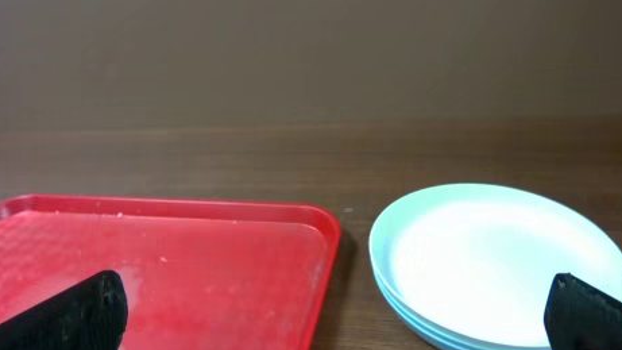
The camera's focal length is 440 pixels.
[request] Do you need to move left to be aligned with the white plate at (472, 242)?
[reply] no
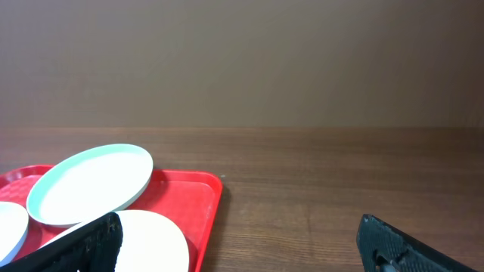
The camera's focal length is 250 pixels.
[request] Do you need to move left to be aligned with the white plate at (94, 183)?
[reply] yes
